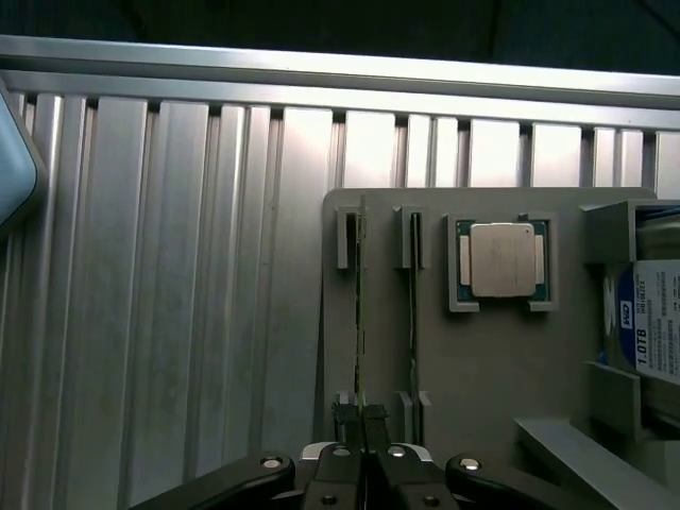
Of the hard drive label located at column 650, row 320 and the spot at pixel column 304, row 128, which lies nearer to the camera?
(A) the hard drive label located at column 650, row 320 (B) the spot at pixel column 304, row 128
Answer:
A
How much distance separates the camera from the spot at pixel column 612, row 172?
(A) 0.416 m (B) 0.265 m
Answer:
B
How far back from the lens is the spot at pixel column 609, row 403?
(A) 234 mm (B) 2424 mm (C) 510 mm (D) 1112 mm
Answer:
A
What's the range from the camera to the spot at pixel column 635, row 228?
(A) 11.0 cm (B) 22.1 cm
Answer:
B
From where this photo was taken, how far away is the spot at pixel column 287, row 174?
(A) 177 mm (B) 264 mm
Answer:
B
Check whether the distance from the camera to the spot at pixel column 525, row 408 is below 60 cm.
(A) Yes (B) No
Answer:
A
